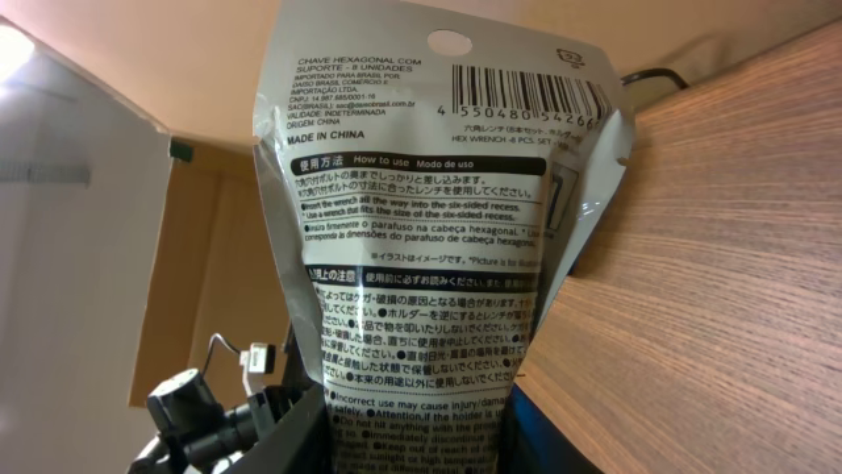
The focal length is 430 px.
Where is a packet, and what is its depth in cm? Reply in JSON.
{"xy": [440, 169], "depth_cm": 7.4}
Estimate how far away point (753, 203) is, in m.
0.208
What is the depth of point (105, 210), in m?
2.363
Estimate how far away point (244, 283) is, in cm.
117.6
